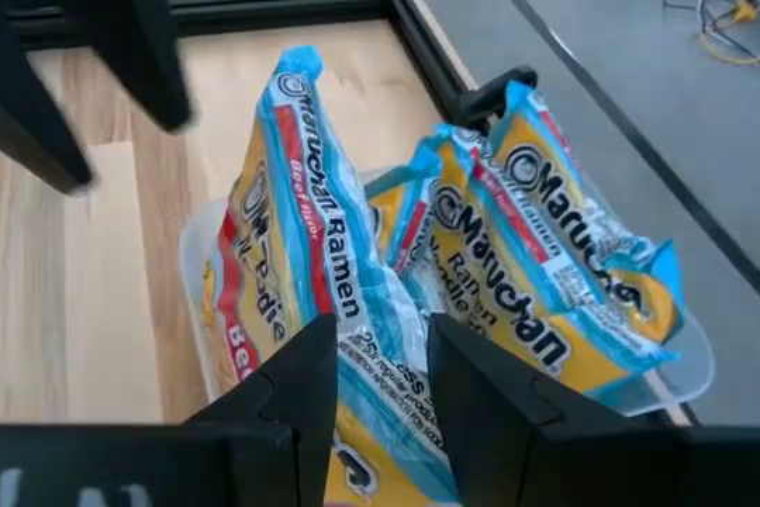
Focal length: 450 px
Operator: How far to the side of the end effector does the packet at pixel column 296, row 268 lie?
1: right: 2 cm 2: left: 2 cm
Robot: 2
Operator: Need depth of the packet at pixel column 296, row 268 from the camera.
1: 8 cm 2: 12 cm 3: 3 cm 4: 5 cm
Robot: 2
